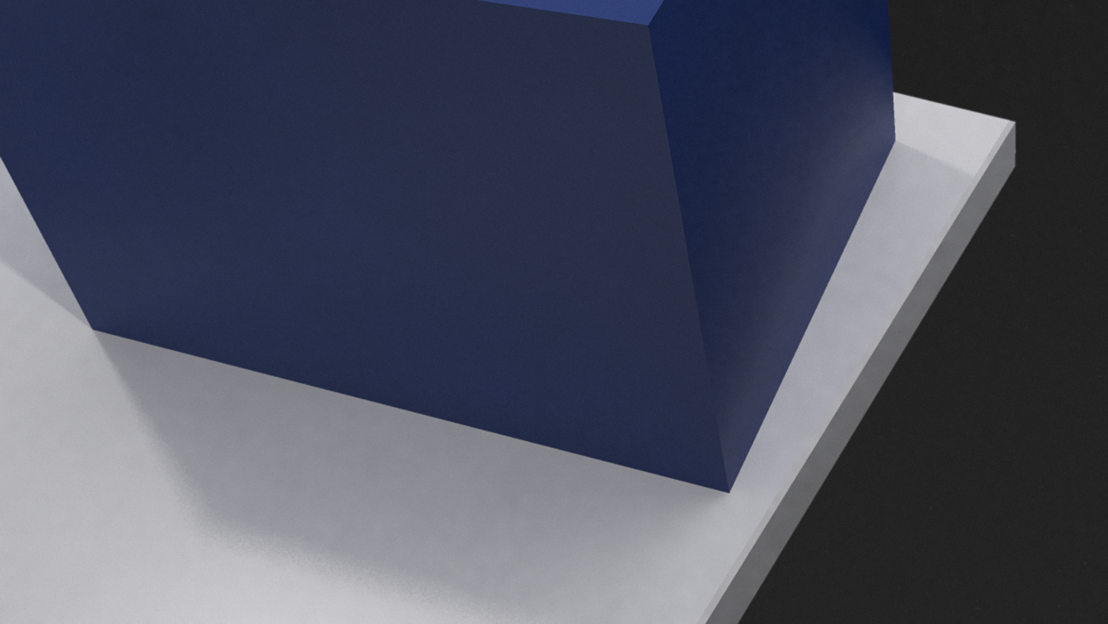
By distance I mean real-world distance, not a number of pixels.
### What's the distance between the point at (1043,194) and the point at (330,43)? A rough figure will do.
60 in.

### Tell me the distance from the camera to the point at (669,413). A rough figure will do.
26 in.

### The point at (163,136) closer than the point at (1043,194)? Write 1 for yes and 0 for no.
1

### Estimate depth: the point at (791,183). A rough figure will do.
26 in.

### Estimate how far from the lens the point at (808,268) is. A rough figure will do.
28 in.

